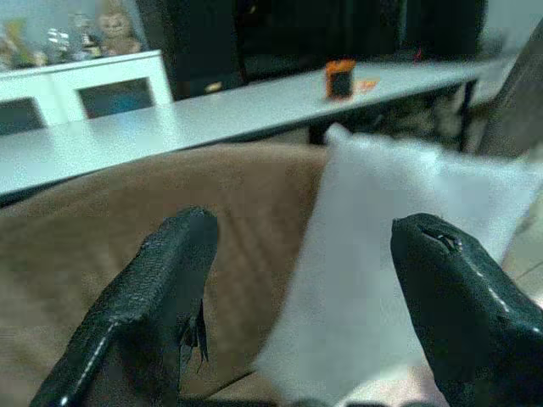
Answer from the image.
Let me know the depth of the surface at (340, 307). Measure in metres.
about 0.421 metres

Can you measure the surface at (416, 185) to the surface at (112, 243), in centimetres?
about 41.8 centimetres

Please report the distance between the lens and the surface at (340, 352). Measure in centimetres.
about 42.0 centimetres

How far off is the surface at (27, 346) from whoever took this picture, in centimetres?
about 41.3 centimetres

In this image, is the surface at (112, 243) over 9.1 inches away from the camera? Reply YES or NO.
YES

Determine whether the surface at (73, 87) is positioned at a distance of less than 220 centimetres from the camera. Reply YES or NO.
YES

